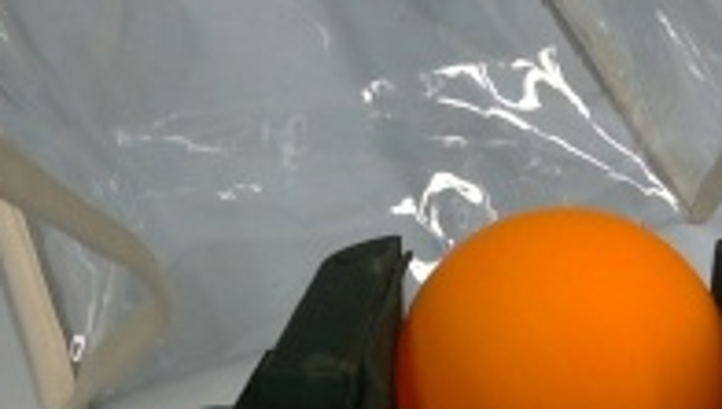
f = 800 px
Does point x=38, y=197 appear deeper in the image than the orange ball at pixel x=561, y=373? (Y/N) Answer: Y
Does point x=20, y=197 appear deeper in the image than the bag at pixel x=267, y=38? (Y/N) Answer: N
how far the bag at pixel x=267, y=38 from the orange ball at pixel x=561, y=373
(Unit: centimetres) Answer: 28.2
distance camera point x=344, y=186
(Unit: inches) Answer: 12.1
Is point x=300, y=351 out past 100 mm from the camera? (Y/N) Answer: N
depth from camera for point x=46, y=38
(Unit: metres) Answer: 0.332
